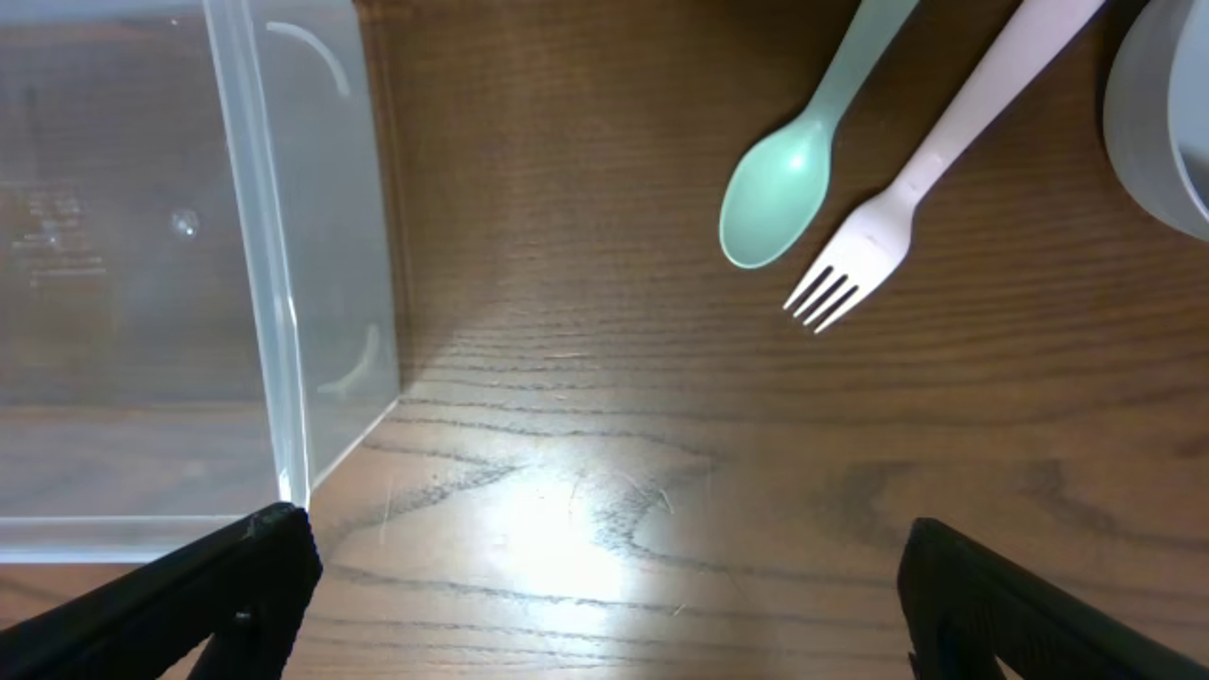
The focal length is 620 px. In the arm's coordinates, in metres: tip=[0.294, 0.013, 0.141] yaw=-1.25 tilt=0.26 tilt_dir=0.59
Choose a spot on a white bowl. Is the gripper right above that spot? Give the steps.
White bowl: at (1157, 97)
Spot straight below the gripper: (628, 356)
Gap right in the picture: about 0.161 m
Gap up in the picture: about 0.091 m
Picture right, in the arm's axes = (cos(yaw), sin(yaw)) = (cos(-1.25), sin(-1.25)) = (0.315, -0.949)
Picture up, in the arm's axes = (-sin(yaw), cos(yaw)) = (0.949, 0.315)
Move = gap right * picture right + gap up * picture up = 0.161 * (0.315, -0.949) + 0.091 * (0.949, 0.315) = (0.137, -0.124) m
New position = tip + move = (0.294, 0.013) + (0.137, -0.124) = (0.431, -0.111) m
Distance to move = sqrt(0.137^2 + (-0.124)^2) = 0.185 m
Lined up (within 0.02 m)? 0.185 >= 0.02, so no
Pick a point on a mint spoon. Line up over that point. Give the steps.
Mint spoon: at (783, 172)
Spot straight below the gripper: (628, 356)
Gap right in the picture: about 0.055 m
Gap up in the picture: about 0.070 m
Picture right, in the arm's axes = (cos(yaw), sin(yaw)) = (cos(-1.25), sin(-1.25)) = (0.315, -0.949)
Picture up, in the arm's axes = (-sin(yaw), cos(yaw)) = (0.949, 0.315)
Move = gap right * picture right + gap up * picture up = 0.055 * (0.315, -0.949) + 0.070 * (0.949, 0.315) = (0.084, -0.030) m
New position = tip + move = (0.294, 0.013) + (0.084, -0.030) = (0.378, -0.017) m
Distance to move = sqrt(0.084^2 + (-0.030)^2) = 0.089 m
Lined up before moving (within 0.02 m)? 0.089 >= 0.02, so no
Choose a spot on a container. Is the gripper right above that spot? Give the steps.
Container: at (199, 367)
Spot straight below the gripper: (628, 356)
Gap right in the picture: about -0.185 m
Gap up in the picture: about -0.009 m
Picture right, in the arm's axes = (cos(yaw), sin(yaw)) = (cos(-1.25), sin(-1.25)) = (0.315, -0.949)
Picture up, in the arm's axes = (-sin(yaw), cos(yaw)) = (0.949, 0.315)
Move = gap right * picture right + gap up * picture up = -0.185 * (0.315, -0.949) + (-0.009) * (0.949, 0.315) = (-0.067, 0.173) m
New position = tip + move = (0.294, 0.013) + (-0.067, 0.173) = (0.227, 0.186) m
Distance to move = sqrt((-0.067)^2 + 0.173^2) = 0.186 m
Lined up (within 0.02 m)? 0.186 >= 0.02, so no
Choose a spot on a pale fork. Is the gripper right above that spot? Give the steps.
Pale fork: at (862, 255)
Spot straight below the gripper: (628, 356)
Gap right in the picture: about 0.085 m
Gap up in the picture: about 0.041 m
Picture right, in the arm's axes = (cos(yaw), sin(yaw)) = (cos(-1.25), sin(-1.25)) = (0.315, -0.949)
Picture up, in the arm's axes = (-sin(yaw), cos(yaw)) = (0.949, 0.315)
Move = gap right * picture right + gap up * picture up = 0.085 * (0.315, -0.949) + 0.041 * (0.949, 0.315) = (0.066, -0.068) m
New position = tip + move = (0.294, 0.013) + (0.066, -0.068) = (0.360, -0.055) m
Distance to move = sqrt(0.066^2 + (-0.068)^2) = 0.095 m
Lined up (within 0.02 m)? 0.095 >= 0.02, so no
